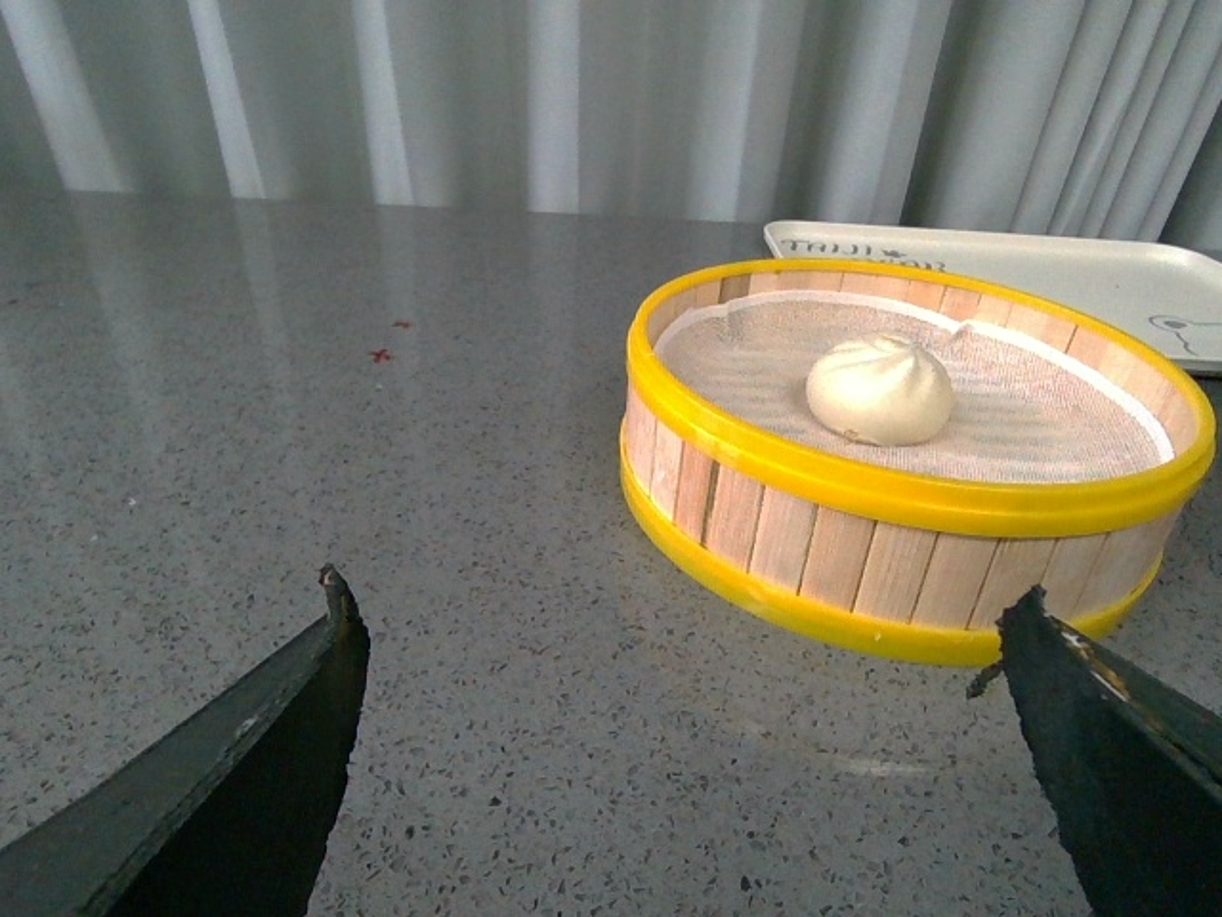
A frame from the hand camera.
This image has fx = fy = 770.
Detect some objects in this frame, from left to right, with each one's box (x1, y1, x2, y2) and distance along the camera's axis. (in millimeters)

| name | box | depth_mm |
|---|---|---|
| round bamboo steamer basket | [621, 260, 1214, 665] | 233 |
| white plastic tray | [764, 222, 1222, 374] | 600 |
| white steamed bun | [806, 334, 955, 445] | 300 |

